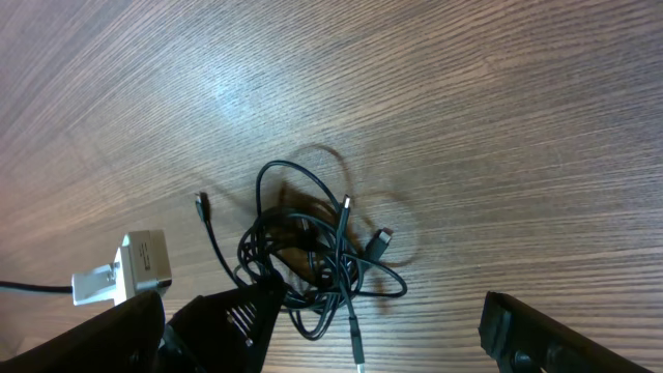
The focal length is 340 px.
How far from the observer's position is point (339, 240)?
0.862ft

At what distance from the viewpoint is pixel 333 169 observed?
251 millimetres

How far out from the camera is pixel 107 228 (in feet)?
1.309

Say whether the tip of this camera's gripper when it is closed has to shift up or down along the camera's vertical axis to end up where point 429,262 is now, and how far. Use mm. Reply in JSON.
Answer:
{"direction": "down", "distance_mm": 22}

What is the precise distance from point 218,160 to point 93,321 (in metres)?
0.231

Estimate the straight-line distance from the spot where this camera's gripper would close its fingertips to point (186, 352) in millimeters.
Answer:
135

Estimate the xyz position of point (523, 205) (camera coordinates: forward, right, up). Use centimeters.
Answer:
(20.8, 12.2, -1.2)

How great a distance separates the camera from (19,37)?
1.086ft

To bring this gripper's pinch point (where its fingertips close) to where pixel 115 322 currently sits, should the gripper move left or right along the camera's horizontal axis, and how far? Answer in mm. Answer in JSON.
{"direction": "left", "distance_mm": 47}

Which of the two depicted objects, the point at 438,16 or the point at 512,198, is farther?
the point at 512,198

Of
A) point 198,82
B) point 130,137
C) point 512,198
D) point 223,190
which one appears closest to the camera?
point 512,198

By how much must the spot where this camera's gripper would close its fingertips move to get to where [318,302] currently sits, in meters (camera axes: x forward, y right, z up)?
(0.202, -0.008, -0.068)

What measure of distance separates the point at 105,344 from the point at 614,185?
0.785 feet

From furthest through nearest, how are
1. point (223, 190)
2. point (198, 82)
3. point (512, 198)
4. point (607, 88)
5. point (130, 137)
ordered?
point (130, 137) > point (223, 190) > point (198, 82) > point (512, 198) > point (607, 88)

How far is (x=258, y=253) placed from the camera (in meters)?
0.298

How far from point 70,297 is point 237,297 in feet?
1.420

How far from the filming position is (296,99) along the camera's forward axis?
241mm

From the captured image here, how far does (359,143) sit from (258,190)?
9.9cm

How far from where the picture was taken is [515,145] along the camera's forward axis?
7.77 inches

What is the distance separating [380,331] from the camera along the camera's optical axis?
0.963 ft

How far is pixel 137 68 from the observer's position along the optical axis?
287 millimetres

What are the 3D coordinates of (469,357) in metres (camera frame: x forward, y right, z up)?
(0.268, 0.114, -0.138)

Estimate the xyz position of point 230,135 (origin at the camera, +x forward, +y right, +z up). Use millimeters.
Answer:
(276, -80, 42)

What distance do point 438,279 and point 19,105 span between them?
1.562ft

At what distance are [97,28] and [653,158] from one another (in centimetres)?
40.5

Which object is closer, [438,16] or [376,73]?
[438,16]

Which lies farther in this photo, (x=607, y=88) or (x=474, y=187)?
(x=474, y=187)
